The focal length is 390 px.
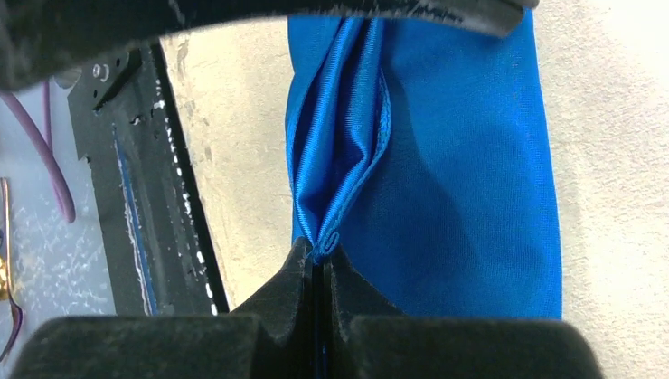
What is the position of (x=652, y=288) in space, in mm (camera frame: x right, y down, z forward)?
(90, 28, 112)

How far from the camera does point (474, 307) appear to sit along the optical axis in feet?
0.45

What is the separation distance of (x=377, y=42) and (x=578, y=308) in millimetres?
111

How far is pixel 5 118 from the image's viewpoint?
460mm

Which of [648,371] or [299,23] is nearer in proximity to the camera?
[648,371]

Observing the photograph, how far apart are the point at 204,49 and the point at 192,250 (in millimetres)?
123

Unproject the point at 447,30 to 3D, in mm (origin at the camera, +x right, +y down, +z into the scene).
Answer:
(40, -57, 145)

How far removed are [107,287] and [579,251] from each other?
12.18 inches

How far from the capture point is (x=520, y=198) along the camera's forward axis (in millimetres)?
130

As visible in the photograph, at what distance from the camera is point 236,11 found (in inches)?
2.70

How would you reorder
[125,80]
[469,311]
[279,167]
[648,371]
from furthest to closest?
1. [125,80]
2. [279,167]
3. [469,311]
4. [648,371]

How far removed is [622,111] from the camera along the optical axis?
0.387ft

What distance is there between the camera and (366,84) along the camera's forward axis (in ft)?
0.48

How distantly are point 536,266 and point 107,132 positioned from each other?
309 mm

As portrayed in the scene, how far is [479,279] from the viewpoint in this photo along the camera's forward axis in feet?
0.45

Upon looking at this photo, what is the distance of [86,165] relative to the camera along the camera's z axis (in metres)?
0.32

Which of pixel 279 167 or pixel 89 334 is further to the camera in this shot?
pixel 279 167

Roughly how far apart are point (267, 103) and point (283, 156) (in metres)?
0.03

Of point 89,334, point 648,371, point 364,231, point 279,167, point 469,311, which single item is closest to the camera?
point 89,334

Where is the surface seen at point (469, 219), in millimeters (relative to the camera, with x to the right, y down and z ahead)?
(48, 11, 140)

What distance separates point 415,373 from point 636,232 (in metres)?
0.12

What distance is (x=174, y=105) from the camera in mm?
262

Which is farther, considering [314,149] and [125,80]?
[125,80]
